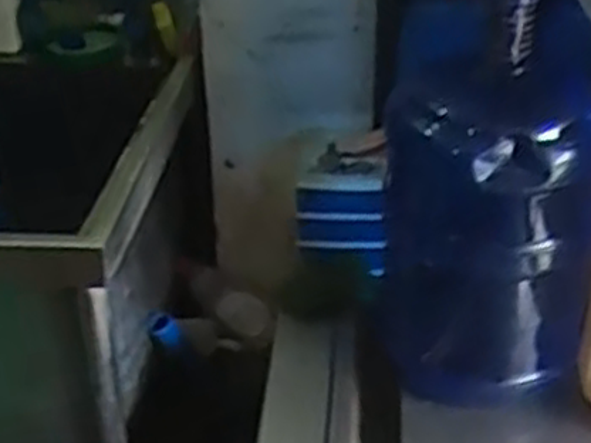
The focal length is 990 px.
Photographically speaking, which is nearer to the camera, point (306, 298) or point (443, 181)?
point (443, 181)

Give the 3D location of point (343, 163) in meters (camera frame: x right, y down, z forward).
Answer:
(0.071, -0.085, 1.463)

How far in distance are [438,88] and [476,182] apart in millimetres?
137

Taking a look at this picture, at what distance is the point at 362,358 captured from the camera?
125.5 centimetres

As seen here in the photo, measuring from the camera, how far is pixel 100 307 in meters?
1.114

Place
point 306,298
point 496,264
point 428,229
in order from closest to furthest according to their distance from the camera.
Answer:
point 496,264
point 428,229
point 306,298

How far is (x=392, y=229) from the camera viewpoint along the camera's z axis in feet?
4.296

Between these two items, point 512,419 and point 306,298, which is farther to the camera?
point 306,298

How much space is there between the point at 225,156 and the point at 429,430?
61.7 cm

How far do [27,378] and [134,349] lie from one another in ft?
0.692

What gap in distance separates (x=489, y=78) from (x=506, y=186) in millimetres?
134

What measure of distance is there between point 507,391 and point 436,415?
0.091 meters

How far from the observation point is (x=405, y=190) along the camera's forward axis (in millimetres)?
1236

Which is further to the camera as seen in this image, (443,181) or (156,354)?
(156,354)

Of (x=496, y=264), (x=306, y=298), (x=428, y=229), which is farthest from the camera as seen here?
(x=306, y=298)

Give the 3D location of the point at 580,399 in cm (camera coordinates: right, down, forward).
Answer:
(34.2, 21.5, 116.4)

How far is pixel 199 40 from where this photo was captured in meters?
1.679

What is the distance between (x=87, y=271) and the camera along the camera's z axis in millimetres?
1082

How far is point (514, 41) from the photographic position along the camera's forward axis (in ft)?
3.531

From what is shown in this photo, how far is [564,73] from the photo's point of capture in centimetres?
116.5

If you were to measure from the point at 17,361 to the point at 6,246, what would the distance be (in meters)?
0.186

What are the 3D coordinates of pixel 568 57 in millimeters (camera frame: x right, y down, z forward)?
(329, -198, 1166)

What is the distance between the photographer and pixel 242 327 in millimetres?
1685
